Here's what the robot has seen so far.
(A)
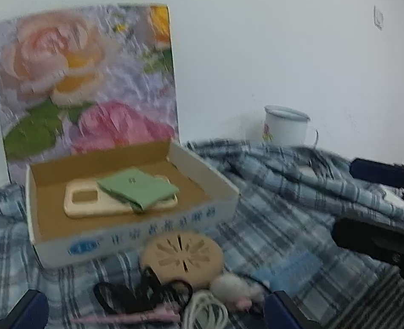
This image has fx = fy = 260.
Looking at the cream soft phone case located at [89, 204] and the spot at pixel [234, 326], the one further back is the cream soft phone case located at [89, 204].
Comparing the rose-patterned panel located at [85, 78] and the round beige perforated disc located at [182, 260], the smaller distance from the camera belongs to the round beige perforated disc.
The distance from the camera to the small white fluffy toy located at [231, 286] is 18.6 centimeters.
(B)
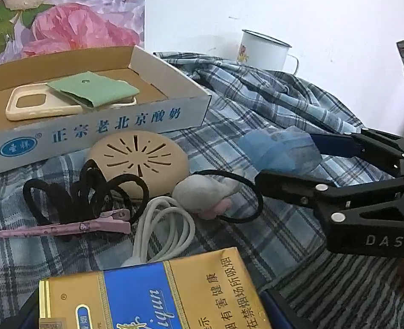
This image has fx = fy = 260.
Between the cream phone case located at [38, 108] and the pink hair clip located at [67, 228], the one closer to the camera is the pink hair clip.
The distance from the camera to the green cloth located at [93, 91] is 25.5 centimeters.
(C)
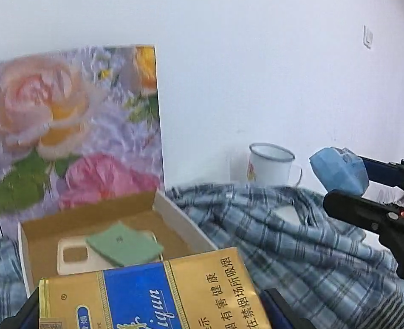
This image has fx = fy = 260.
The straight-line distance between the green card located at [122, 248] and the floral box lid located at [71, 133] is 19.4 centimeters.
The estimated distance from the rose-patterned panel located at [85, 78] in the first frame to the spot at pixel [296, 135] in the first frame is 42.1 centimeters.
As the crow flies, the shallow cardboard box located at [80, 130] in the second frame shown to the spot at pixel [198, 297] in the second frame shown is 16.3 centimeters.
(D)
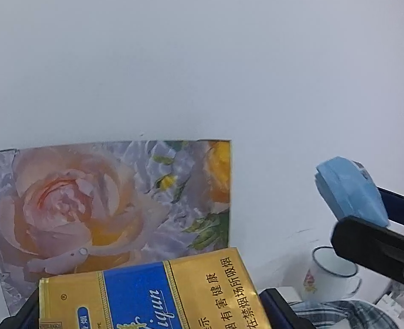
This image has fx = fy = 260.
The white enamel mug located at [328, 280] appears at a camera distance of 41.0 centimeters.
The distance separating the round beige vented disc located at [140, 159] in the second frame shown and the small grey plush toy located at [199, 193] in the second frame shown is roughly 6.2 centimeters.
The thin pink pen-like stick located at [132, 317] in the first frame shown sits 16.2 centimeters from the camera.
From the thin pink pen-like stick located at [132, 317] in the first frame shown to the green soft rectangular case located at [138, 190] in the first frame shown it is 18.2 centimeters.
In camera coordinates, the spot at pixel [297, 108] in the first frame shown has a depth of 70.7 centimeters.
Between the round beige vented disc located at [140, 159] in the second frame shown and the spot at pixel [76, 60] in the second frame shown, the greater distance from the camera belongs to the spot at pixel [76, 60] in the second frame shown.
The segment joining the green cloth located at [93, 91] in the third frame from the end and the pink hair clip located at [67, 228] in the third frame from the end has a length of 17.6 centimeters.
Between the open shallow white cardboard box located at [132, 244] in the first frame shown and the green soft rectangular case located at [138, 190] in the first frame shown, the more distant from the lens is the green soft rectangular case.
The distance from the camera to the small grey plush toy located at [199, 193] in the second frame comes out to 15.5 centimeters.
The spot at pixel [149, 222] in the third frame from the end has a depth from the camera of 14.2 centimeters.
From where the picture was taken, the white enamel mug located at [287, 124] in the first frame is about 52.5 centimeters away.
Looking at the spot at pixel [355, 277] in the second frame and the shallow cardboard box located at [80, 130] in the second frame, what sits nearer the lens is the spot at pixel [355, 277] in the second frame.
